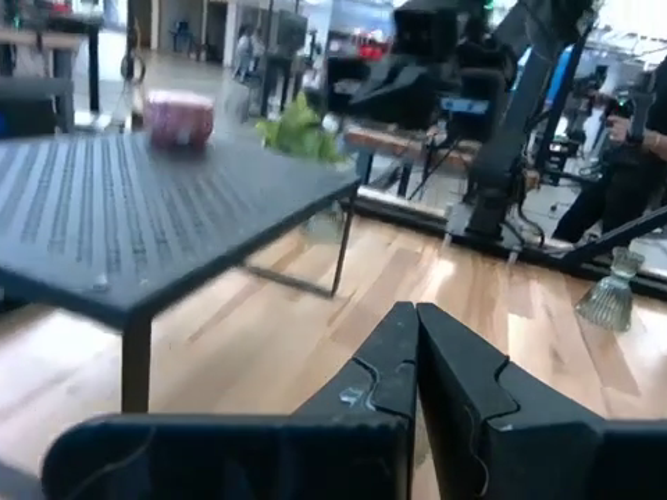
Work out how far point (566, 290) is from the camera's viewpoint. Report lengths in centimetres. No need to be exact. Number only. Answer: 63
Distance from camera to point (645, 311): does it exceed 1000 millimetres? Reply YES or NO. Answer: NO
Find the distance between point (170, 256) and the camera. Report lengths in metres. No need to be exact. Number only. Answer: 0.23
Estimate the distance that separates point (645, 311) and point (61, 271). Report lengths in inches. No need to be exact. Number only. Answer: 28
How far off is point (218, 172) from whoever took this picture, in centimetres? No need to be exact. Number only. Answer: 38
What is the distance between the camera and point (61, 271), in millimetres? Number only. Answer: 198
